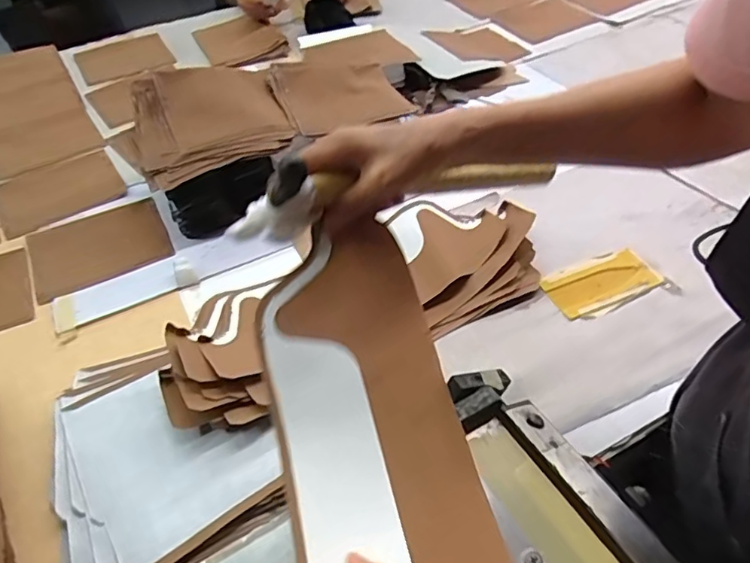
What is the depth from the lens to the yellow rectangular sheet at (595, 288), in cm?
67.8
